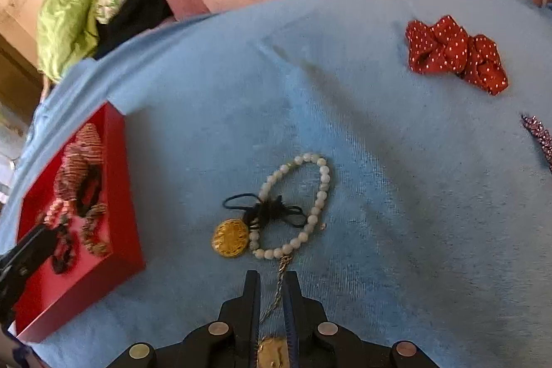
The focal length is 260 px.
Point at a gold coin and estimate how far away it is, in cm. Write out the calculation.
Location: (229, 237)
Endpoints: (230, 219), (230, 257)
Span in pixels = 257 - 219 = 38 px
True span: about 2.4 cm
Distance = focal length * true span / span in pixels = 260 * 2.4 / 38 = 16.4 cm
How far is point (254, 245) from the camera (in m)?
0.153
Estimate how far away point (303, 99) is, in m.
0.187
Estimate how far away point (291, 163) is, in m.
0.167
